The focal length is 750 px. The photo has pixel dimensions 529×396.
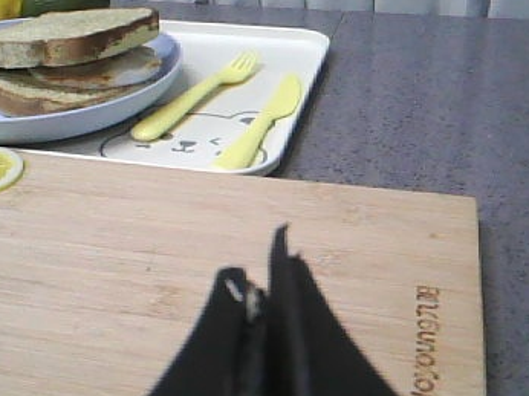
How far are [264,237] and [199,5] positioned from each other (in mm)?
461

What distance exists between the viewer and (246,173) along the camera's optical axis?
45.6 cm

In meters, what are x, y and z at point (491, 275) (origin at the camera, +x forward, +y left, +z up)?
(0.391, -0.115, -0.039)

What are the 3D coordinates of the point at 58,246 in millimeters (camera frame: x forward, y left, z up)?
(389, 105, -25)

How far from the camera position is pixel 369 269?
0.369 m

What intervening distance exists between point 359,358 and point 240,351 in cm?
1.4

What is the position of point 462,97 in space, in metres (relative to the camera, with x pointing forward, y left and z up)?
(0.577, -0.152, 0.078)

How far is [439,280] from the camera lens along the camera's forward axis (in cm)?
36.1

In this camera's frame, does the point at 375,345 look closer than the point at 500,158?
Yes

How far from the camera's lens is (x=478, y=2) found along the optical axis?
2.408ft

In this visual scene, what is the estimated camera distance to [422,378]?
1.019ft

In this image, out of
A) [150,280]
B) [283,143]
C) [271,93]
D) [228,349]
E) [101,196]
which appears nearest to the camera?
[228,349]

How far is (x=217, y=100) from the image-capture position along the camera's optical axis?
1.870ft

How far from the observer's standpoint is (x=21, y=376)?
1.037 feet

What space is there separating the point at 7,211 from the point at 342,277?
0.624 feet

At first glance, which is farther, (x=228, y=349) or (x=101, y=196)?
(x=101, y=196)

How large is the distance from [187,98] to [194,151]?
0.226ft

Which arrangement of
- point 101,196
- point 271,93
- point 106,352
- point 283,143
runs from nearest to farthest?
1. point 106,352
2. point 101,196
3. point 283,143
4. point 271,93

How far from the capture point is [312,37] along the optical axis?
65.8cm

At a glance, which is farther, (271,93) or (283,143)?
(271,93)

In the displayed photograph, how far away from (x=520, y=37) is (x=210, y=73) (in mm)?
292

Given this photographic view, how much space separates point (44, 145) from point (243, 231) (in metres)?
0.187

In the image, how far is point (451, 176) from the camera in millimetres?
477
